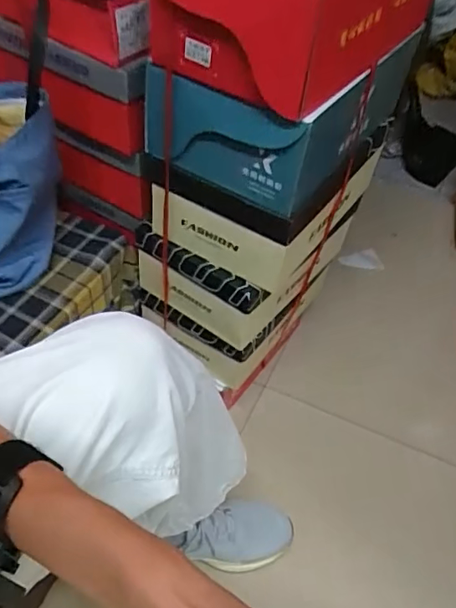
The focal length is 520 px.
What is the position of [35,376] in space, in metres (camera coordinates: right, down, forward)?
(-0.129, 0.049, 0.337)

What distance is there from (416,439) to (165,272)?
560 millimetres

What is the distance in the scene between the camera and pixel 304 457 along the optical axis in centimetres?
98.3

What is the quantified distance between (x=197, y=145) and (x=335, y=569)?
2.459 feet

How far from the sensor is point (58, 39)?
2.274 ft

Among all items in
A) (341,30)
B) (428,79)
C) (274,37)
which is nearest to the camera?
(341,30)

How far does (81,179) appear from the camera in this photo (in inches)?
34.13

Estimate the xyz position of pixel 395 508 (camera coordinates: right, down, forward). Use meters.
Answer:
(0.303, 0.375, 0.937)

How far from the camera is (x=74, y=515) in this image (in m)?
0.252

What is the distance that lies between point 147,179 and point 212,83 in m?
0.214

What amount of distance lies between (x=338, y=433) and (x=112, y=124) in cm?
66.3

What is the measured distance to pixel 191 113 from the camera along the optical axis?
62.0 centimetres

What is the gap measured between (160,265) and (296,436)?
43.5cm

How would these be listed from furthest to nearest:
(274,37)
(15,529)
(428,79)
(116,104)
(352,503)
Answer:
(428,79) → (352,503) → (116,104) → (274,37) → (15,529)

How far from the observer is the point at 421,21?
26.73 inches

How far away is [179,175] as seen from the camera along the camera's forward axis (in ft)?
2.254

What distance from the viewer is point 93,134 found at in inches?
30.12

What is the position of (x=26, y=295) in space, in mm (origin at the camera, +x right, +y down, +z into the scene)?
(-284, -11, 721)

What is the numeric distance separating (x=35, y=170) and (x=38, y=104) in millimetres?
86

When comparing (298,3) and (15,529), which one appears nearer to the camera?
(15,529)

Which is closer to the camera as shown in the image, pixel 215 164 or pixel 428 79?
pixel 215 164

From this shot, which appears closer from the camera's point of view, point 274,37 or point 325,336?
point 274,37

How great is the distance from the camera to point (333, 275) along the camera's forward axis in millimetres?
1299
